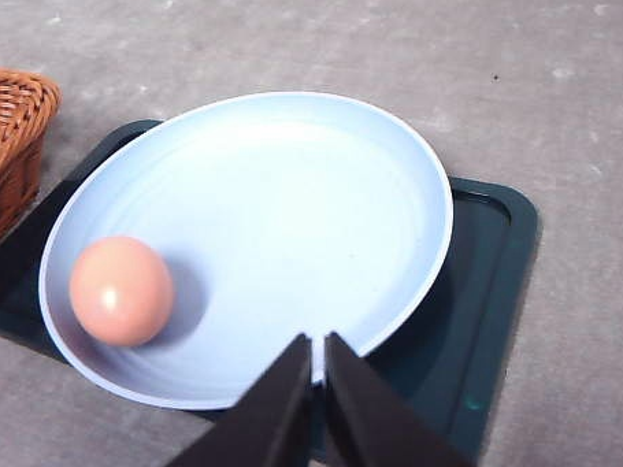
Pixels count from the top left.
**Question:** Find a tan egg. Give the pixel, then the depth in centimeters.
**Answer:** (122, 291), 26.2 centimetres

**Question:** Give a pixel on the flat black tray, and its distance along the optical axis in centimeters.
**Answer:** (489, 288), 28.3 centimetres

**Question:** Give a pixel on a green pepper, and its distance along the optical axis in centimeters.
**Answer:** I don't see any green pepper in this image.

